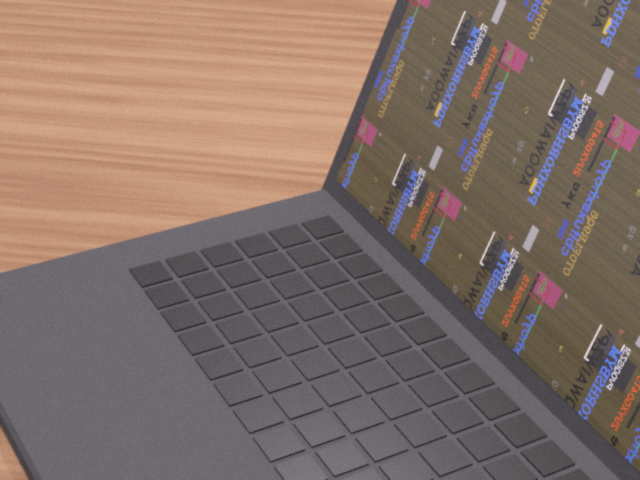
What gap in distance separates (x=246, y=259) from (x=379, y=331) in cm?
8.4

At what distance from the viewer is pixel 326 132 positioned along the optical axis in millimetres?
796

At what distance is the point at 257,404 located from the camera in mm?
573

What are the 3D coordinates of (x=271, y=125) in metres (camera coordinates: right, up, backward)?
(-0.029, 0.068, -0.800)

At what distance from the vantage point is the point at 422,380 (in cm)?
59.1

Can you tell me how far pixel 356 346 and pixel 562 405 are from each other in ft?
0.32

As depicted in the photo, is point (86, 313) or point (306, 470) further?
point (86, 313)

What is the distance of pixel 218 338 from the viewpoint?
23.99 inches

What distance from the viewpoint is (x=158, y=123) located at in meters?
0.80

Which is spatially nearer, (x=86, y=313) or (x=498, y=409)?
(x=498, y=409)

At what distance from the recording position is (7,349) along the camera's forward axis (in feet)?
1.96

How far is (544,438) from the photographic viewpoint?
0.56m

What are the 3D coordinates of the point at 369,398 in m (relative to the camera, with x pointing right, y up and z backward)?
(0.021, -0.068, -0.581)

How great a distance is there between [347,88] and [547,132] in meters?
0.27

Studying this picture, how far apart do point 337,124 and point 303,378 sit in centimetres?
25.1

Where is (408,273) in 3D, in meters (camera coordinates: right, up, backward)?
(0.043, -0.016, -0.660)

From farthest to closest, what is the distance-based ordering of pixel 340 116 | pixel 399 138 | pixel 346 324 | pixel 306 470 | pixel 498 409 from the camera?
1. pixel 340 116
2. pixel 399 138
3. pixel 346 324
4. pixel 498 409
5. pixel 306 470

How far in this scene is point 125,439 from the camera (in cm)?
55.3

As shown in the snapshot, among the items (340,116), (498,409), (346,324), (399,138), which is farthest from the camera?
(340,116)

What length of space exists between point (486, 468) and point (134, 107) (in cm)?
36.3

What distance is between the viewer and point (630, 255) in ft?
1.80

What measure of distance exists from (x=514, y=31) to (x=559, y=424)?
17.8 cm
